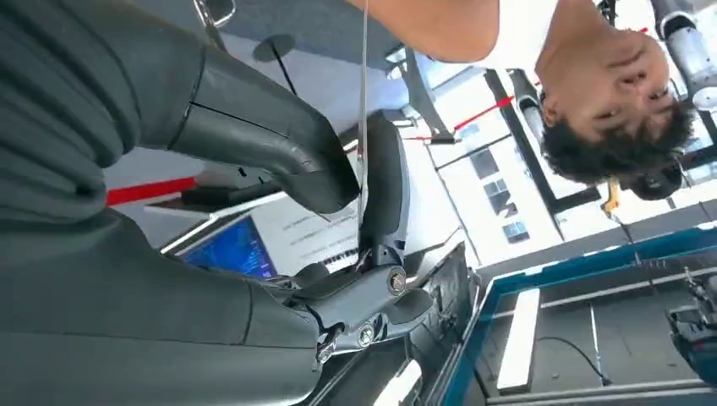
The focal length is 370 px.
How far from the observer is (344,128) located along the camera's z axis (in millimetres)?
5637

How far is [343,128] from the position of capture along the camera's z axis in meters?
5.64
